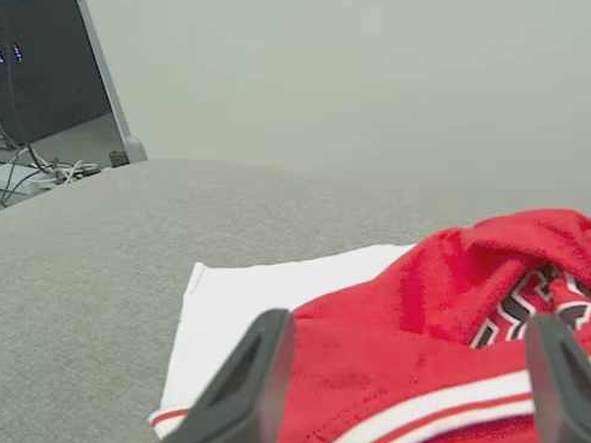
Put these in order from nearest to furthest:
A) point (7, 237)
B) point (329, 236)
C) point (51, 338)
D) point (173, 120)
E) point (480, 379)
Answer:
point (480, 379) < point (51, 338) < point (329, 236) < point (7, 237) < point (173, 120)

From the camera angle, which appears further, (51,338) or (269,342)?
(51,338)

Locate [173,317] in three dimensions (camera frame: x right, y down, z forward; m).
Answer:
(-0.064, 0.052, 0.331)

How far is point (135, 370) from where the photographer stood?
0.949 feet

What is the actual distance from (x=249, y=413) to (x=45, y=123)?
6.328 feet

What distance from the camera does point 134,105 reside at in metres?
1.147

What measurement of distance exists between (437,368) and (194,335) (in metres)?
0.147

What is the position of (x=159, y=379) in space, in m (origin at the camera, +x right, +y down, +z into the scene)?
(-0.062, 0.073, 0.280)

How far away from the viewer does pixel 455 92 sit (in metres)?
0.705

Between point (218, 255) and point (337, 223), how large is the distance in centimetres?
8.4

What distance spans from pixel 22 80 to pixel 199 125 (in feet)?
3.168

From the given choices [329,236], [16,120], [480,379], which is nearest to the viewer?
[480,379]

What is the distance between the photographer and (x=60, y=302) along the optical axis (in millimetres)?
368

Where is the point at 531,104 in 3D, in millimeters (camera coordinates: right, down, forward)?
(261, -134, 644)

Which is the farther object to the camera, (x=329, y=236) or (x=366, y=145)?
(x=366, y=145)

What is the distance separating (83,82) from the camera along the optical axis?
1915mm

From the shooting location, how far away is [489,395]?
0.169 m

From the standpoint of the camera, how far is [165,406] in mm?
256

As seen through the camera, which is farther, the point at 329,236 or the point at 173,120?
the point at 173,120

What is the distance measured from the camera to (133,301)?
1.165 feet

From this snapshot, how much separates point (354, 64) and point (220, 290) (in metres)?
0.520

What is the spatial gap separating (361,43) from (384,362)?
62.8 cm

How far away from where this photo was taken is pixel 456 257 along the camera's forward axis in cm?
24.6
